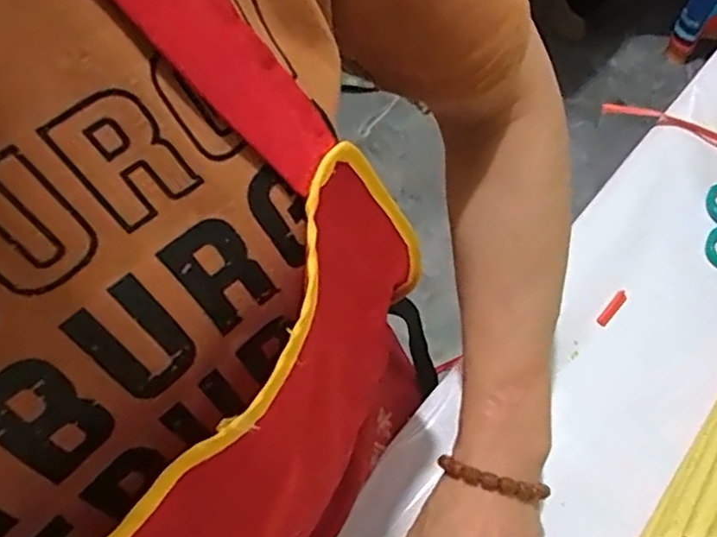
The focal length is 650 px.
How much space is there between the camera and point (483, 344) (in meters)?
0.336

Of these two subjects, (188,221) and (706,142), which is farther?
(706,142)

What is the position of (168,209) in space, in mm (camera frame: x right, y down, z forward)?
(-47, -15, 175)

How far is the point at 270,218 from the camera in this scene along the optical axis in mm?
192

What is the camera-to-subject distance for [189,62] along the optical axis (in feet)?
0.553

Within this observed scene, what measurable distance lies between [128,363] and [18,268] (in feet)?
0.116

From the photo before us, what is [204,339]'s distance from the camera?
0.622ft

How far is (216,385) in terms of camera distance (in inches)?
7.92

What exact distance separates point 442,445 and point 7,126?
33.0cm

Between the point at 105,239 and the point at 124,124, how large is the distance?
2.8cm

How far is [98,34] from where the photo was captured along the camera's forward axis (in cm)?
15.6

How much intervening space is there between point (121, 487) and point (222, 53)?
0.122 m

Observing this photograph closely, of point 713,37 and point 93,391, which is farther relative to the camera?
point 713,37

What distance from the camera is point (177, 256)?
0.588 feet

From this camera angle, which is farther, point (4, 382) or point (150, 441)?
point (150, 441)

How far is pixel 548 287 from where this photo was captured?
333 millimetres

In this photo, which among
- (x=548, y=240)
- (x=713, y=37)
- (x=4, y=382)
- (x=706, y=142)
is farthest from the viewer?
(x=713, y=37)

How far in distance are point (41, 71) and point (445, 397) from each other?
0.329 m

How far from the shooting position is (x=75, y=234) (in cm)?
16.5

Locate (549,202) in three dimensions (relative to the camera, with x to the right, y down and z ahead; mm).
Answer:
(96, -33, 313)

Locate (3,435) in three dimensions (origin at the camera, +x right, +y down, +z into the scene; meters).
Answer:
(-0.082, 0.040, 0.166)

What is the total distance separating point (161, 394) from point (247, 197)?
2.33 inches

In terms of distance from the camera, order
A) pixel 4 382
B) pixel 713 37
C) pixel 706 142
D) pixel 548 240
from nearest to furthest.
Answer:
pixel 4 382
pixel 548 240
pixel 706 142
pixel 713 37
